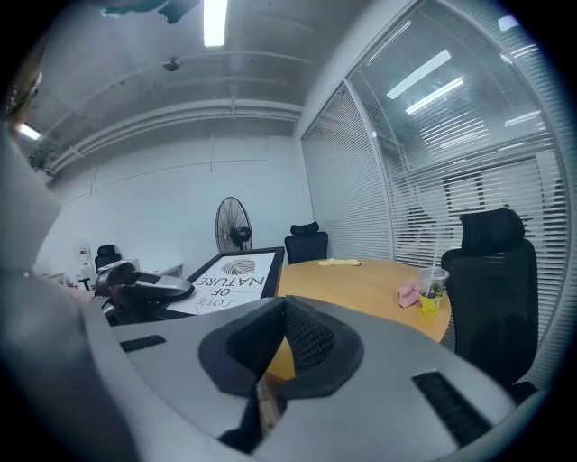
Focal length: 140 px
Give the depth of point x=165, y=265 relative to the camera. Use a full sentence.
The camera's distance to point x=165, y=265 comes out to 1.50 m.
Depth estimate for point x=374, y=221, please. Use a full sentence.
Point x=374, y=221 sits 0.95 m from the camera.
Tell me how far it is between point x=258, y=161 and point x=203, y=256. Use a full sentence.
The distance separating point x=258, y=161 and point x=203, y=256 is roughly 1.59 m.
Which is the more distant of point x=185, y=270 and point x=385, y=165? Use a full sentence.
In terms of distance to the camera, between point x=185, y=270 and point x=385, y=165 the larger belongs to point x=185, y=270.
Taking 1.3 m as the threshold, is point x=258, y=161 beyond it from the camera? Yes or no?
Yes.
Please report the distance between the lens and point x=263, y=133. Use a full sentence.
Point x=263, y=133 sits 2.00 m from the camera.
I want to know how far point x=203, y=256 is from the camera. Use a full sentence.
The camera is separated from point x=203, y=256 by 1.67 m.
